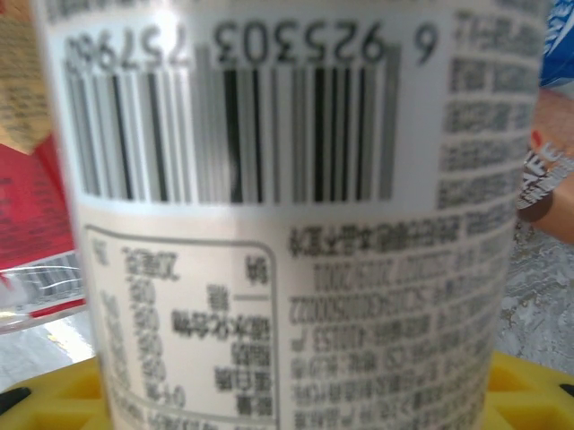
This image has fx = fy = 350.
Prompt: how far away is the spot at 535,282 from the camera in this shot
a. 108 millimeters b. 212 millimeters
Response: b

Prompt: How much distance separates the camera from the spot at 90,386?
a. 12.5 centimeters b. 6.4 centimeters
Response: b

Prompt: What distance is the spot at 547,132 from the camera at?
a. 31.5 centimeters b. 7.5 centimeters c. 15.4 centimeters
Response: c

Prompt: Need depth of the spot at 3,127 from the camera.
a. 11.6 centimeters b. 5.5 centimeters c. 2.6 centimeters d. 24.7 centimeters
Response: a

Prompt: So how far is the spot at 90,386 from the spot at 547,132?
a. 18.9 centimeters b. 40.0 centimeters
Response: a

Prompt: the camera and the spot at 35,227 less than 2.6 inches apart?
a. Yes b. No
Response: b

